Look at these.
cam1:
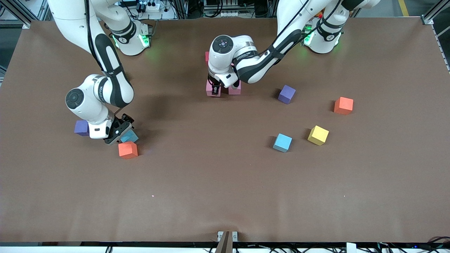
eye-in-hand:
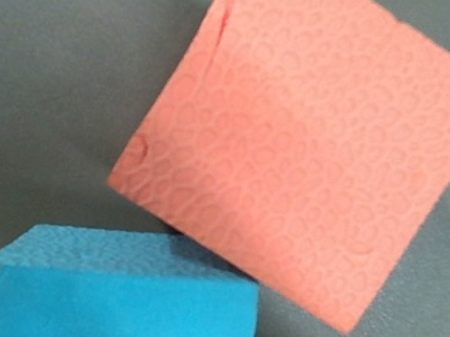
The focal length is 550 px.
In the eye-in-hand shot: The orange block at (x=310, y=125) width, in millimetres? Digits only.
59
